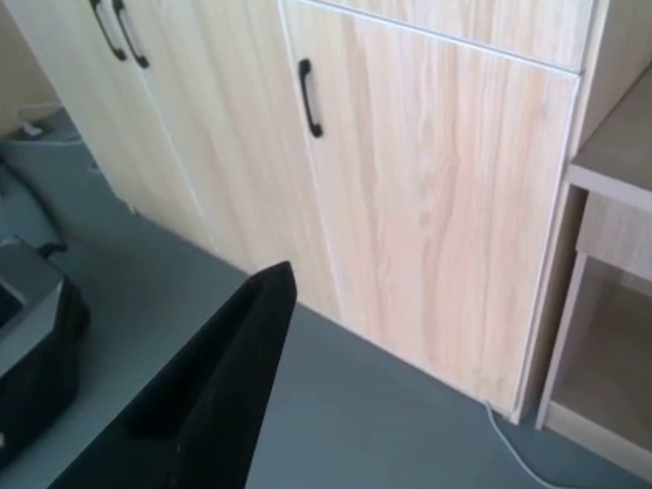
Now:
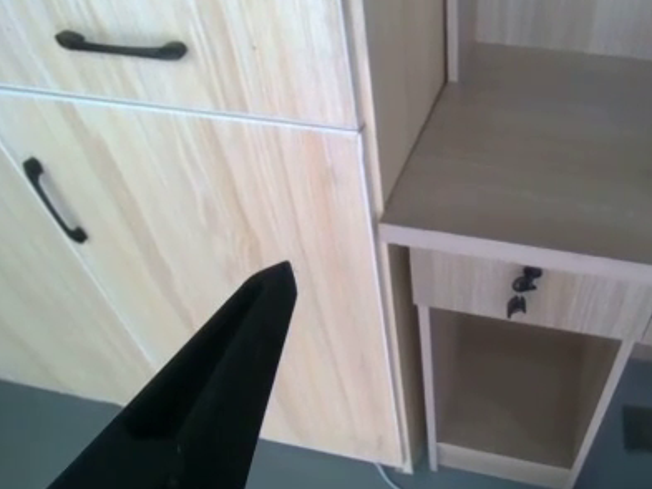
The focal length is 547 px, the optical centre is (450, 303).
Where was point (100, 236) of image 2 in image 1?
[333, 134]
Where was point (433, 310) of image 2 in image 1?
[590, 260]
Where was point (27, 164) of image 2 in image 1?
[301, 63]
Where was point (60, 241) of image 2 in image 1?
[300, 133]
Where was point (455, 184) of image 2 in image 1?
[645, 147]
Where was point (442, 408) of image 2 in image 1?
[563, 369]
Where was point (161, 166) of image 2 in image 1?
[403, 81]
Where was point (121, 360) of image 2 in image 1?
[307, 253]
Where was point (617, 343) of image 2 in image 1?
out of view
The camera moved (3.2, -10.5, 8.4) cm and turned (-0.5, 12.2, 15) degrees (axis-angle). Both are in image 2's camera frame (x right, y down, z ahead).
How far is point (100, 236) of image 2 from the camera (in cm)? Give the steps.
In image 1: (333, 134)
Lens distortion: small
Corrected for the turn = (333, 134) rotated by (0.5, -12.2, -15) degrees = (159, 170)
Parallax in y = 170 − 236 = -66 px
Pixels from centre = 170 − 303 = -133 px
Depth = (focal length × move down − pixels from centre × move ahead) / parallax = (547 × (-10.5) − (-133) × 8.4) / (-66) = (-5743.5 − (-1117.2)) / (-66) = -4626.3 / (-66) = 70.1 cm
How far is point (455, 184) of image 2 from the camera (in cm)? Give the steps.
In image 1: (645, 147)
Lens distortion: small
Corrected for the turn = (645, 147) rotated by (0.5, -12.2, -15) degrees = (478, 120)
Parallax in y = 120 − 184 = -64 px
Pixels from centre = 120 − 303 = -183 px
Depth = (focal length × move down − pixels from centre × move ahead) / parallax = (547 × (-10.5) − (-183) × 8.4) / (-64) = (-5743.5 − (-1537.2)) / (-64) = -4206.3 / (-64) = 65.7 cm
